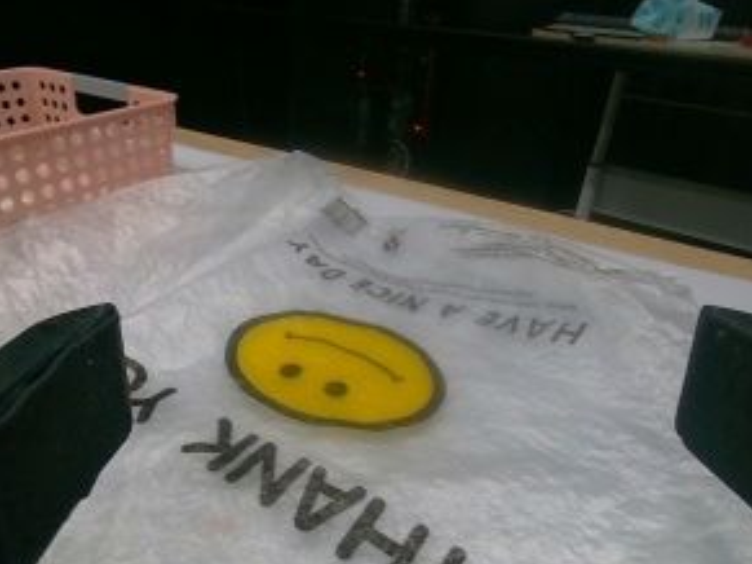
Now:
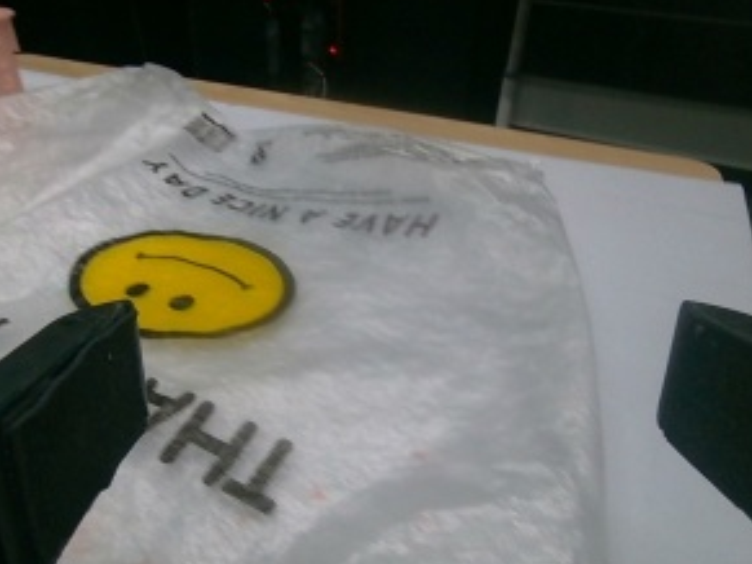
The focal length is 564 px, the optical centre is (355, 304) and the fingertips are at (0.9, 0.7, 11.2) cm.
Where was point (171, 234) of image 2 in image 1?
[316, 315]
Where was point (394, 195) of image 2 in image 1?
[537, 298]
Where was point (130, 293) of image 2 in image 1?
[284, 374]
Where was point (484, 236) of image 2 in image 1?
[638, 351]
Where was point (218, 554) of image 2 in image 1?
out of view
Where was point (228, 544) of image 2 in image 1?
out of view
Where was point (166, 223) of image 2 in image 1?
[310, 304]
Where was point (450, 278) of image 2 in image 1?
[605, 391]
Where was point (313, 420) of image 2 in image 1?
[485, 530]
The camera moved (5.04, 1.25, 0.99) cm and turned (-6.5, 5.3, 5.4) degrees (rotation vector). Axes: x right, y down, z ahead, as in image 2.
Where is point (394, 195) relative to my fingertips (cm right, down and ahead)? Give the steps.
In image 1: (537, 298)
Lens distortion: small
Without the rotation = (537, 298) rotated by (6.5, -5.3, -5.4) degrees = (478, 220)
Parallax in x = 478 - 394 = 84 px
Pixels from centre = 478 - 355 = 123 px
Depth = (focal length * move right - pixels from centre * move ahead) / parallax = (564 * 5.04 - 123 * 0.99) / 84 = (2842.56 - 121.77) / 84 = 2720.79 / 84 = 32.4 cm
Right of the camera = (x - centre x) * depth / focal length = (394 - 355) * 32.4 / 564 = 2.2 cm
Down from the camera = (y - centre y) * depth / focal length = (195 - 304) * 32.4 / 564 = -6.3 cm
Offset = (right, down, depth) - fingertips = (2.2, -6.3, 32.4) - (0.9, 0.7, 11.2) = (1.3, -7.0, 21.2) cm
Between the fingers? no
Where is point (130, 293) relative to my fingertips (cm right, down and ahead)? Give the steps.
In image 1: (284, 374)
Lens distortion: small
Without the rotation = (284, 374) rotated by (6.5, -5.3, -5.4) degrees = (235, 319)
Parallax in x = 235 - 130 = 105 px
Pixels from centre = 235 - 355 = -120 px
Depth = (focal length * move right - pixels from centre * move ahead) / parallax = (564 * 5.04 - (-120) * 0.99) / 105 = (2842.56 - (-118.8)) / 105 = 2961.36 / 105 = 28.2 cm
Right of the camera = (x - centre x) * depth / focal length = (130 - 355) * 28.2 / 564 = -11.2 cm
Down from the camera = (y - centre y) * depth / focal length = (293 - 304) * 28.2 / 564 = -0.5 cm
Offset = (right, down, depth) - fingertips = (-11.2, -0.5, 28.2) - (0.9, 0.7, 11.2) = (-12.1, -1.2, 17.0) cm
Between the fingers? no
